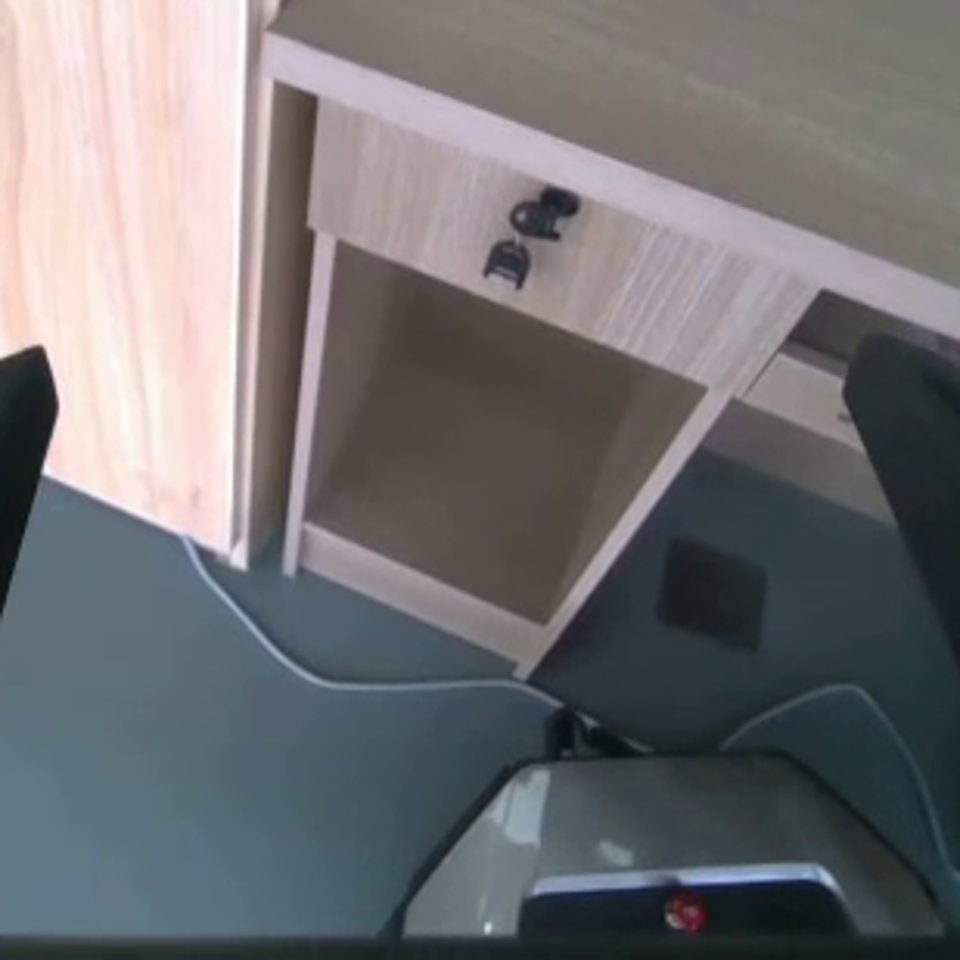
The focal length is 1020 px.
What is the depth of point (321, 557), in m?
1.171
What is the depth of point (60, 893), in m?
1.031
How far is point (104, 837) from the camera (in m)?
1.065
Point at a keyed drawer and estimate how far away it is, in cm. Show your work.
Position in the image: (638, 287)
Edge pixels: (315, 166), (777, 340)
Apparent size = √((777 − 315)² + (340 − 166)²) = 494 px
Real size ≈ 28.9 cm
Distance = focal length × real size ÷ apparent size = 1020 × 28.9 ÷ 494 = 59.7 cm
